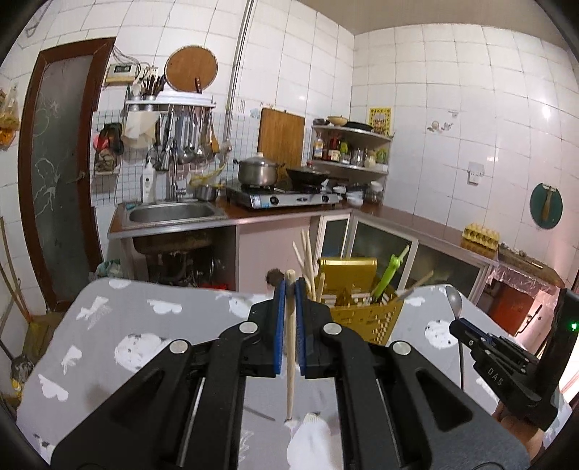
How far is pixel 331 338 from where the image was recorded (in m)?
0.069

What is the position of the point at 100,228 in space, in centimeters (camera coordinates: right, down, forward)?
(-122.4, -1.3, 106.2)

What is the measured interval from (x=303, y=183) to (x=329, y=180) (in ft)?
2.158

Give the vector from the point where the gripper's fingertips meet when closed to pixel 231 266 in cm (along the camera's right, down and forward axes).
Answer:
(-31.6, 16.7, 106.3)

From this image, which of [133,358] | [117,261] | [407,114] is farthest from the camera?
[407,114]

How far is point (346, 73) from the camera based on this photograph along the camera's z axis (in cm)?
191.7

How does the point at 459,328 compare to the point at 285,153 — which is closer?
the point at 459,328

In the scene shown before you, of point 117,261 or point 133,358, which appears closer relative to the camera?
point 133,358

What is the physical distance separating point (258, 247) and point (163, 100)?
1073mm

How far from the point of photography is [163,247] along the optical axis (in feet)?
3.057

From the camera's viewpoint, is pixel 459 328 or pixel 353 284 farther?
pixel 353 284

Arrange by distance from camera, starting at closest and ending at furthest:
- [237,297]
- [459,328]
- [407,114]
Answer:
[459,328] < [237,297] < [407,114]

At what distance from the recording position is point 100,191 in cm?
100.4

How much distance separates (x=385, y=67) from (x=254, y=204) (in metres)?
1.964

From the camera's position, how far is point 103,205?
41.03 inches

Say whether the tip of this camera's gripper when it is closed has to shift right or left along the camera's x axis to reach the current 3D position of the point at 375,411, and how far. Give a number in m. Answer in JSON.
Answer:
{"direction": "right", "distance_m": 0.021}

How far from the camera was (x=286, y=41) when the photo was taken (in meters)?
1.404

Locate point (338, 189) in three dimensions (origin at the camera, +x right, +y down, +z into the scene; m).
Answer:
(0.457, -0.378, 2.040)

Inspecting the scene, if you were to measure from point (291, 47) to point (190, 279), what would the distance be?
6.670ft

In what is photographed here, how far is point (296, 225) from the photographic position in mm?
1388

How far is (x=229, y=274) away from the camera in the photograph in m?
1.224

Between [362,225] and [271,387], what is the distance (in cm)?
143.7

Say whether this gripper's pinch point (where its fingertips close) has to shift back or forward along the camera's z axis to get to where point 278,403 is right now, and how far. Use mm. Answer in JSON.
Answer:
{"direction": "forward", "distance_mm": 114}

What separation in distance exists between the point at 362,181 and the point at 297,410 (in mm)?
2112

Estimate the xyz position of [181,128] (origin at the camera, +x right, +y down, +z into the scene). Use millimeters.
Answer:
(-675, -640, 1180)

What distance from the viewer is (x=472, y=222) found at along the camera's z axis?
1.333 metres

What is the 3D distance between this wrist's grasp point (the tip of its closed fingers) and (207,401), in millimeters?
93
